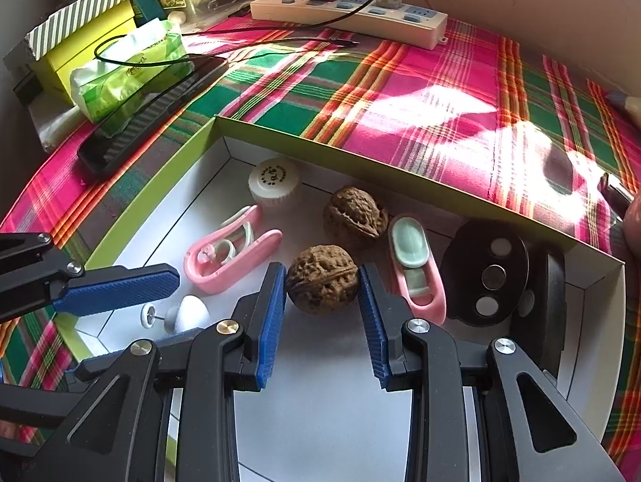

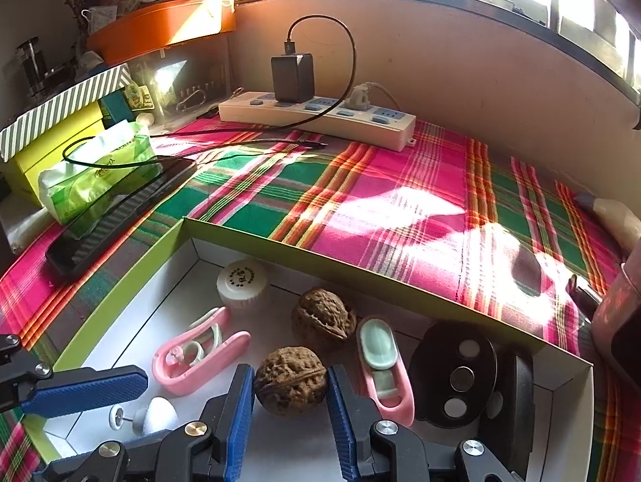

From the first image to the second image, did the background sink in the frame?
yes

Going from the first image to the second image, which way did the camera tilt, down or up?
up

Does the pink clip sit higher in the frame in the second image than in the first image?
no

